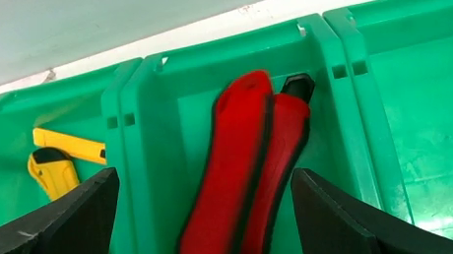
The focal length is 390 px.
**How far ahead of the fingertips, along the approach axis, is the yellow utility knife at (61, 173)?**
75 mm

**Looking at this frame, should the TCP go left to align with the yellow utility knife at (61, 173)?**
Yes

